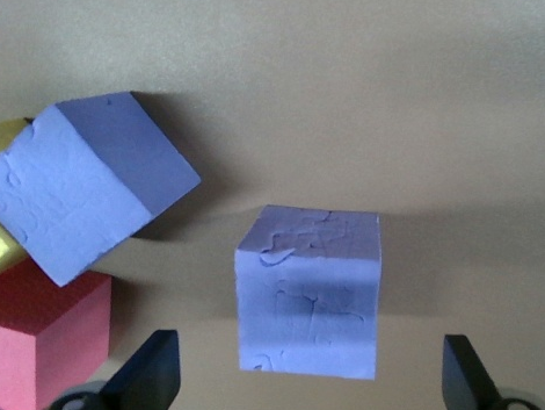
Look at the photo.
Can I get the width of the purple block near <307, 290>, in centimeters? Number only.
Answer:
6.2
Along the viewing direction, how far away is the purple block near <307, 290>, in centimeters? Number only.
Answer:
19.1
